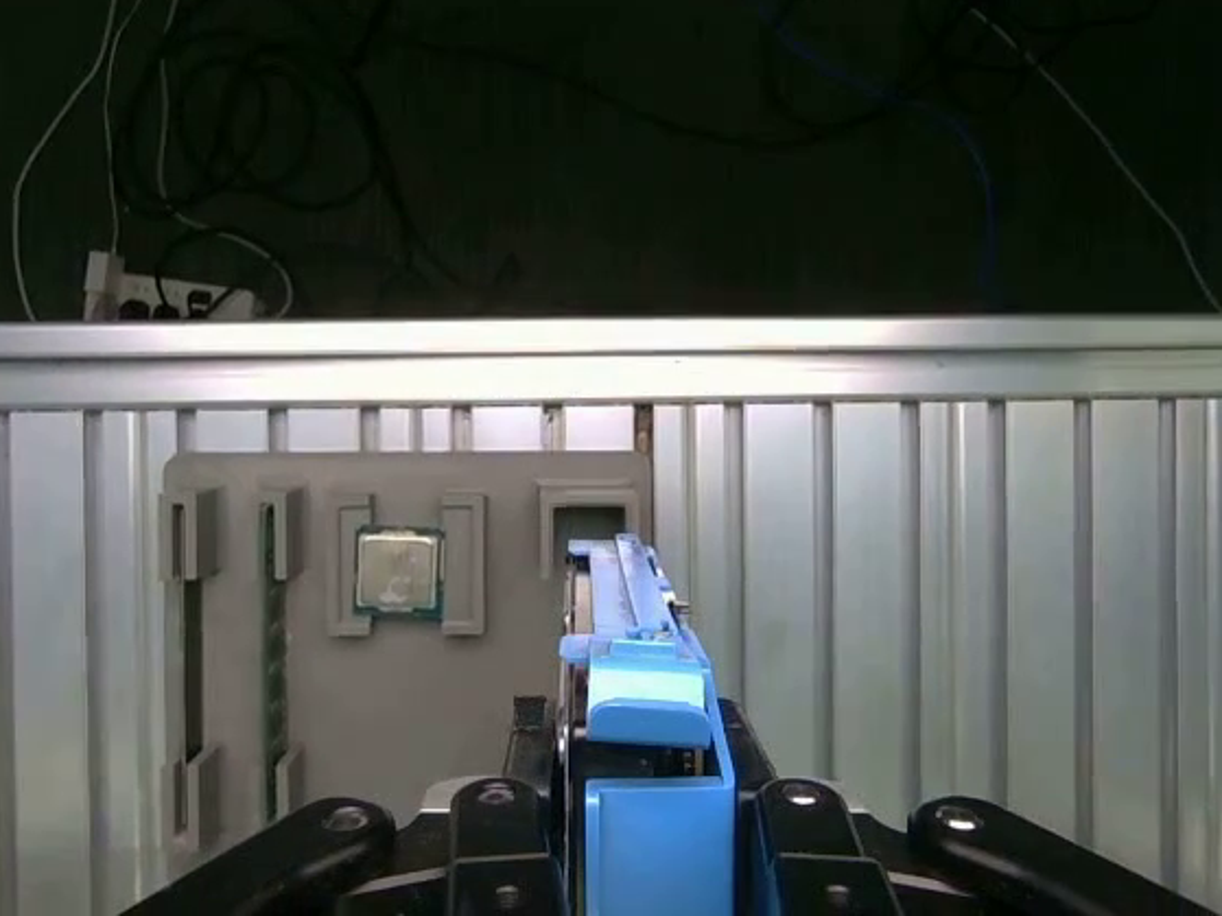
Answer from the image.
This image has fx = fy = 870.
Width-wise, the processor chip comes in at 1.3 inches.
The distance between the lens and the processor chip is 14.1 inches.
